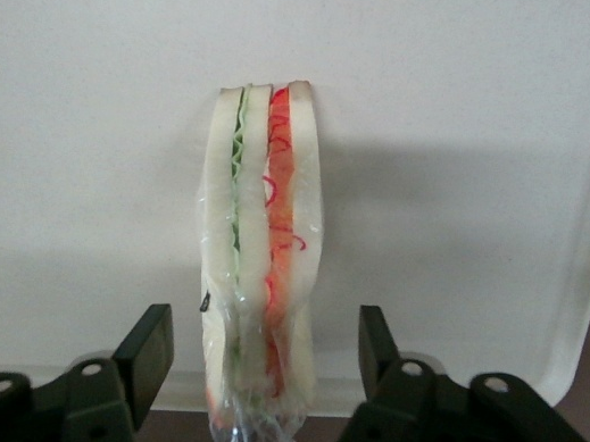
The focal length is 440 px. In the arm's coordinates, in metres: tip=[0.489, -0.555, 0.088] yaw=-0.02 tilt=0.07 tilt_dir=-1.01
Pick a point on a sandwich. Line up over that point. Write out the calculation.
Sandwich: at (262, 276)
Going straight down, the gripper lands at: (268, 320)
Error right in the picture ≈ -0.002 m
Error up in the picture ≈ 0.014 m
Picture right, in the arm's axes = (cos(yaw), sin(yaw)) = (cos(-0.02), sin(-0.02)) = (1.000, -0.020)
Picture up, in the arm's axes = (-sin(yaw), cos(yaw)) = (0.020, 1.000)
Move = error right * picture right + error up * picture up = -0.002 * (1.000, -0.020) + 0.014 * (0.020, 1.000) = (-0.002, 0.014) m
Target = tip + move = (0.489, -0.555) + (-0.002, 0.014) = (0.487, -0.541) m
Distance to move = sqrt((-0.002)^2 + 0.014^2) = 0.014 m
Already lined up (within 0.02 m)? 0.014 < 0.02, so yes
